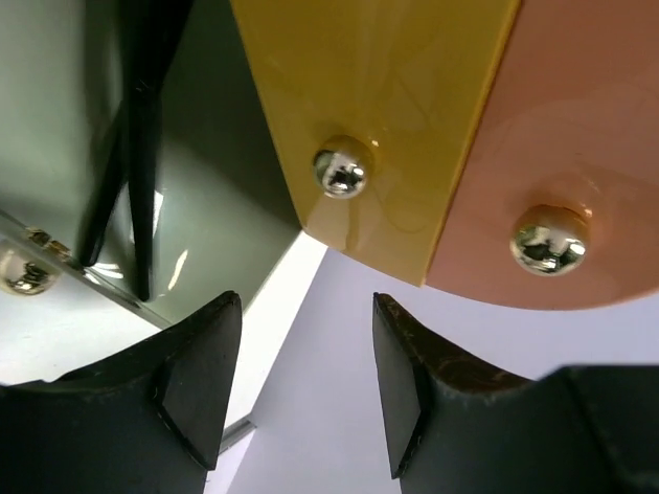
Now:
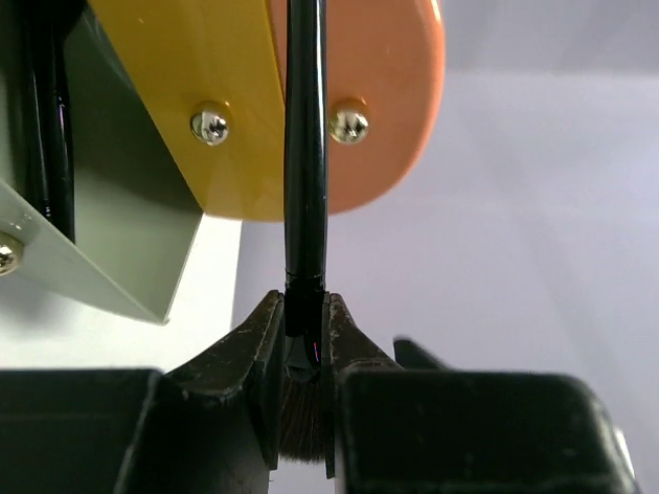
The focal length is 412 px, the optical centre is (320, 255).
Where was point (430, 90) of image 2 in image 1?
out of view
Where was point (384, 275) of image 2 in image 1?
[480, 314]
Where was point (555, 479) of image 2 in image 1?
on the gripper
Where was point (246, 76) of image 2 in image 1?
[417, 128]
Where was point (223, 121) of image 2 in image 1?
[359, 172]
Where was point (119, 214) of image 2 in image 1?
[207, 206]
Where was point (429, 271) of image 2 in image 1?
[534, 330]
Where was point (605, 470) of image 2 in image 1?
on the gripper
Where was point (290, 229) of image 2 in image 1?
moved
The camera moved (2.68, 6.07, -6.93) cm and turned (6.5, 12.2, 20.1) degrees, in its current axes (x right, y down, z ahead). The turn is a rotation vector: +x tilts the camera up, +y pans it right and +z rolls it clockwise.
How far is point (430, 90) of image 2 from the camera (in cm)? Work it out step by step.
Match in image 1: out of view, so can't triangulate
Estimated depth ≈ 20.6 cm
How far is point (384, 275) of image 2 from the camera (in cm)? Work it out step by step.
Match in image 1: (480, 314)
Lens distortion: small
Corrected for the turn = (480, 314) rotated by (-6.5, -12.2, -20.1) degrees = (406, 315)
Shift in y = 315 − 275 = 40 px
Pixels from centre = 315 − 255 = 60 px
Depth = (focal length × move down − pixels from centre × move ahead) ÷ shift = (412 × 6.07 − 60 × (-6.93)) ÷ 40 = (2500.84 − (-415.8)) ÷ 40 = 2916.64 ÷ 40 = 72.9 cm
